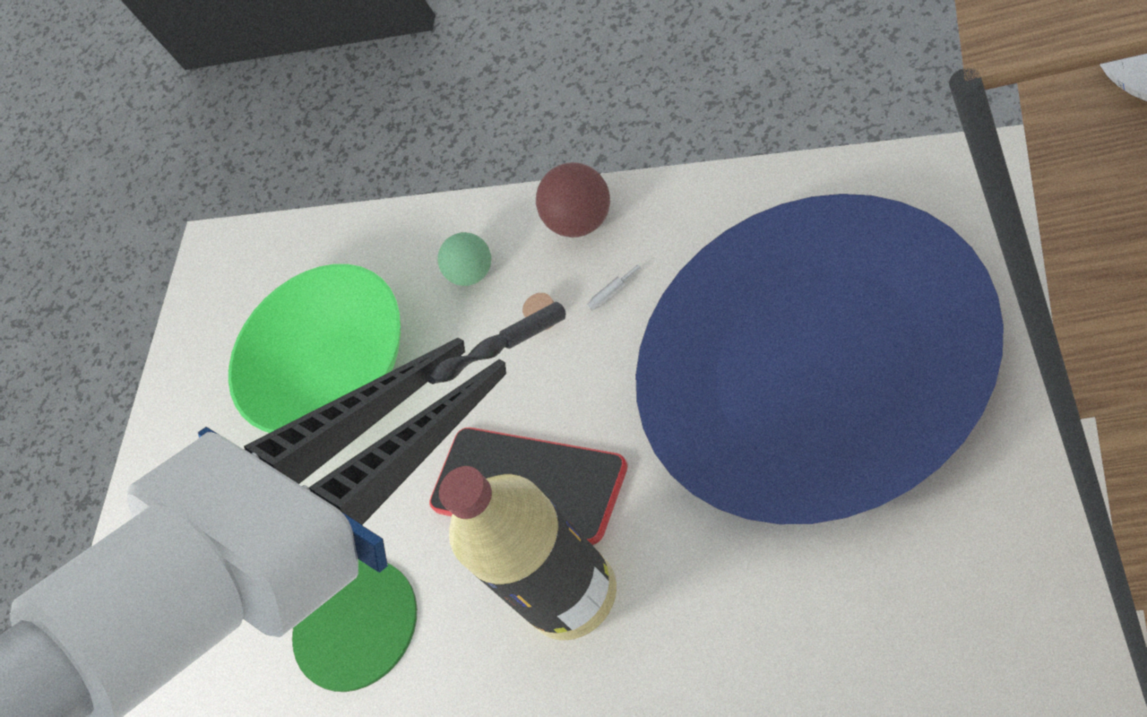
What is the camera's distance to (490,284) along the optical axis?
1308 millimetres

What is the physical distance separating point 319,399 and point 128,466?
0.602 ft

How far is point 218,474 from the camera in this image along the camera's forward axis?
28.26 inches

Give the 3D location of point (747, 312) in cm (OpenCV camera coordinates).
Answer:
(12.8, -3.4, 119.6)

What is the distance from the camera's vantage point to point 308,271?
1.332 m

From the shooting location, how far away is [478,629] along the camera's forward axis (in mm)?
1158

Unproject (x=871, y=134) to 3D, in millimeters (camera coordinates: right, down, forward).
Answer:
(401, -301, 2197)

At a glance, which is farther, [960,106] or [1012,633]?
[1012,633]

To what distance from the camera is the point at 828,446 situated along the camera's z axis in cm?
111.7

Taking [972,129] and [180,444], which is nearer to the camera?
[972,129]

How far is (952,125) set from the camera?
2154 millimetres

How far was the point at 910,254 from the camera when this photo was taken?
1.156m

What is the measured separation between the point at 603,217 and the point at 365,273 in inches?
7.82

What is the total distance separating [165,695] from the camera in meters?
1.234

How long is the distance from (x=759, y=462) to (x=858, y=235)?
18.6 cm

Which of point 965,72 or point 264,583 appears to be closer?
point 965,72

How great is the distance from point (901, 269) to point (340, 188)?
151.2cm
